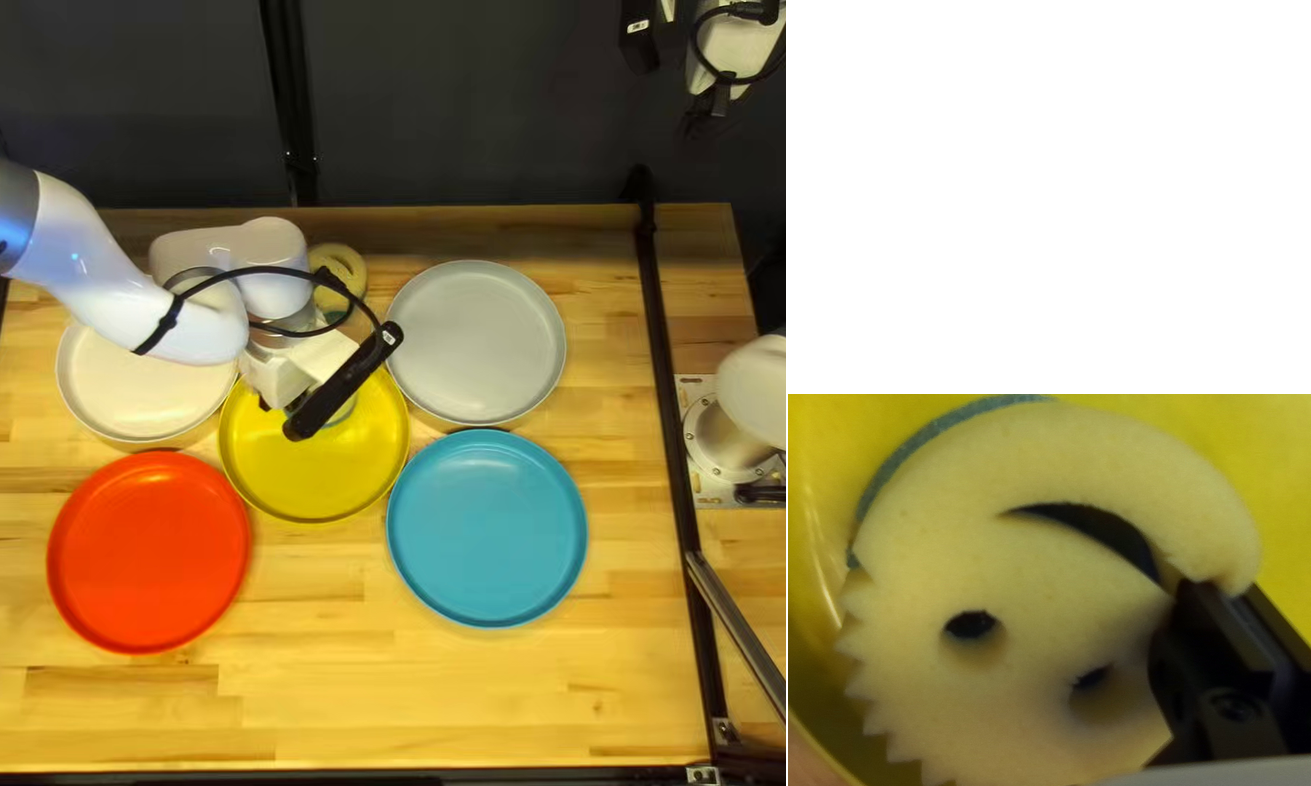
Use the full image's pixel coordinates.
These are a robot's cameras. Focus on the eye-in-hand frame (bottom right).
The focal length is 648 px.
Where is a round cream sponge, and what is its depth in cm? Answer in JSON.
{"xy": [1028, 557], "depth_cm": 14.0}
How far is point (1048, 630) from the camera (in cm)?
15.0
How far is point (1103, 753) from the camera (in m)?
0.167
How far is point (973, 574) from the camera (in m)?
0.142
